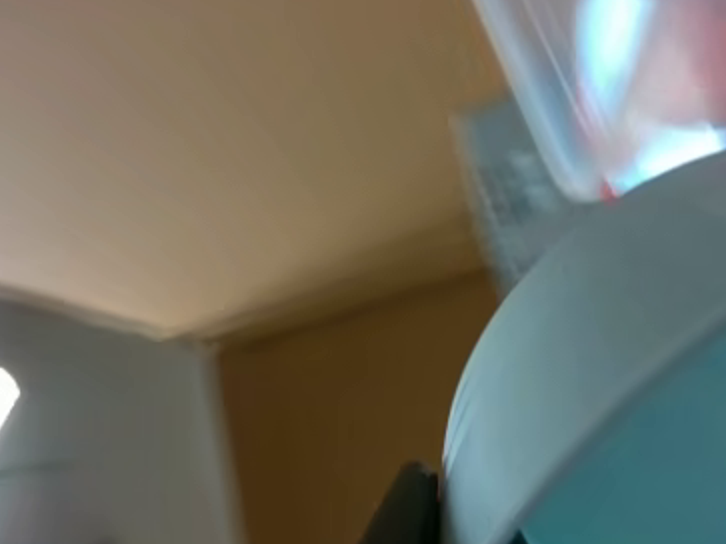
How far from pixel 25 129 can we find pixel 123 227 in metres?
0.22

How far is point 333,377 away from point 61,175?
923mm

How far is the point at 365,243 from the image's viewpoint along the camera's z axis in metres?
1.06

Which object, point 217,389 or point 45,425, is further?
point 45,425

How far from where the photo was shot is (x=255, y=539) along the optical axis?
1632 mm

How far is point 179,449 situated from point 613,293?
2.40 metres

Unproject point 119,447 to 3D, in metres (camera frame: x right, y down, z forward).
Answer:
(-0.845, 0.613, 2.412)

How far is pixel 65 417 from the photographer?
241.5cm

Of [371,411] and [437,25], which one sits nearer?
[437,25]

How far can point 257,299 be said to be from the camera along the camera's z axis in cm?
118.8

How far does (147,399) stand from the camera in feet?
7.71

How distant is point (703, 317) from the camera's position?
0.06 m

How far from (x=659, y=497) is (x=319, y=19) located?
54.1cm

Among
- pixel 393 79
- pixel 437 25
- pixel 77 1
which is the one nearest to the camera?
pixel 77 1

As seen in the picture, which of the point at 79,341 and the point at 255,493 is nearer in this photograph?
the point at 255,493

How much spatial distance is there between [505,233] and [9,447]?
2282 millimetres

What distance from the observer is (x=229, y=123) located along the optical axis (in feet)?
2.32

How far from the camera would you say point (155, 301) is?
3.628ft

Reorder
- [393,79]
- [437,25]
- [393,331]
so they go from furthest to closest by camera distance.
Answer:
[393,331] > [393,79] > [437,25]

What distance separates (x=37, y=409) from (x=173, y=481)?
52.8 cm

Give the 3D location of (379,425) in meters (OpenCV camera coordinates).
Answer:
(0.042, 0.350, 1.508)

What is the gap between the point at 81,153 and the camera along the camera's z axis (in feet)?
2.32

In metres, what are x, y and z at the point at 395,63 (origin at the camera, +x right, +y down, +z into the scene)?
(0.034, -0.215, 0.660)
